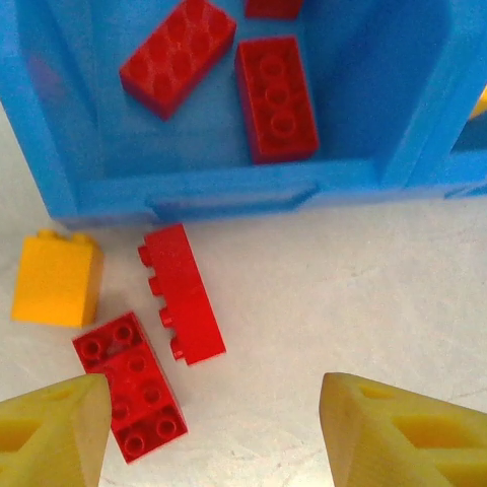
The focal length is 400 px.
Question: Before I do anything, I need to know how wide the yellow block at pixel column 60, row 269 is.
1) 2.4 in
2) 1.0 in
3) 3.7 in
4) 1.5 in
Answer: 4

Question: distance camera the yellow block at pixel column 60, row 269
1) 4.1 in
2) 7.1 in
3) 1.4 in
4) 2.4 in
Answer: 2

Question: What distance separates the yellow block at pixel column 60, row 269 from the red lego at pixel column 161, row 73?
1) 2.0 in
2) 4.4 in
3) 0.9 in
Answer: 2

